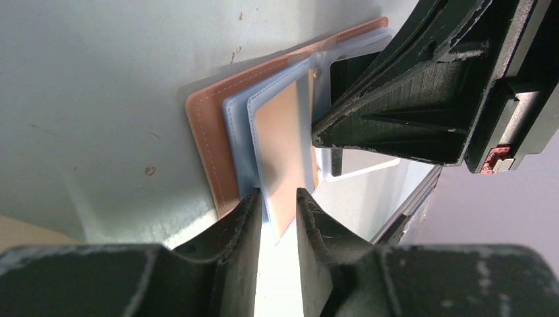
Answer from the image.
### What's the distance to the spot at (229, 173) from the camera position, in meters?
roughly 0.14 meters

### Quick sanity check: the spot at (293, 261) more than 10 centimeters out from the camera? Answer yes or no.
yes

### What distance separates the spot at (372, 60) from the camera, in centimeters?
roughly 16 centimeters

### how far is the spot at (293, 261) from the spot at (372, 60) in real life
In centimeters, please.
roughly 17 centimeters

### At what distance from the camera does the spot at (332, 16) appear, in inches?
roughly 6 inches

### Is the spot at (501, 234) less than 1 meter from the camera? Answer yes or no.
yes

